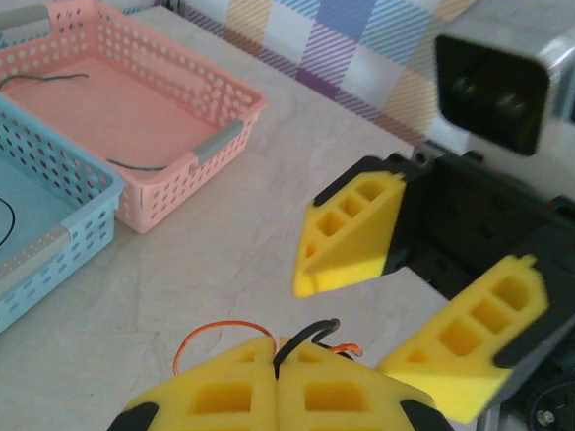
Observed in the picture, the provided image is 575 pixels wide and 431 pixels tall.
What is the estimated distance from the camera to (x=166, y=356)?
0.315 m

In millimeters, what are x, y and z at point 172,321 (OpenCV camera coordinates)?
(-100, 93, 335)

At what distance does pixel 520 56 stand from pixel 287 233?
0.339 meters

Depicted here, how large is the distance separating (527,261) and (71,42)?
57.4 cm

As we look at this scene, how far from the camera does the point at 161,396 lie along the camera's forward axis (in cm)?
6.4

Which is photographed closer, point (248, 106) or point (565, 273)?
point (565, 273)

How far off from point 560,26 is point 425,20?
0.556 meters

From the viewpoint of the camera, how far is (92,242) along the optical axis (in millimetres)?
332

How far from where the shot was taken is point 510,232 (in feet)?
0.497

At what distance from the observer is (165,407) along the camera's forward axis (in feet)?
0.199

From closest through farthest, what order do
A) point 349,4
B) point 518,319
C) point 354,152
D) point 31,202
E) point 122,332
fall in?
point 518,319, point 122,332, point 31,202, point 354,152, point 349,4

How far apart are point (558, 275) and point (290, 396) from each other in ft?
0.343

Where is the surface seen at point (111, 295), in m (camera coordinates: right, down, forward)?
(-0.154, 0.071, 0.333)

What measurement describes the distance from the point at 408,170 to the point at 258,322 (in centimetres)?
23.7

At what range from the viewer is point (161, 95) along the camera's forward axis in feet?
1.719

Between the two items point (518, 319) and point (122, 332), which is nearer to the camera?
point (518, 319)

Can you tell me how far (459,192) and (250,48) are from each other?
0.690 metres

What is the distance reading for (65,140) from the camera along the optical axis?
1.060ft

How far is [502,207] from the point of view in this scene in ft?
0.493

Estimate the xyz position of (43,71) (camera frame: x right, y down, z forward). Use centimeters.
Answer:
(-31.4, -18.6, 48.2)

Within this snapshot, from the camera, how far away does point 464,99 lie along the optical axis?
0.140m

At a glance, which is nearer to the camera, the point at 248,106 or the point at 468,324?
the point at 468,324

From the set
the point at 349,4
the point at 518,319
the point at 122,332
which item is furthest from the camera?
the point at 349,4
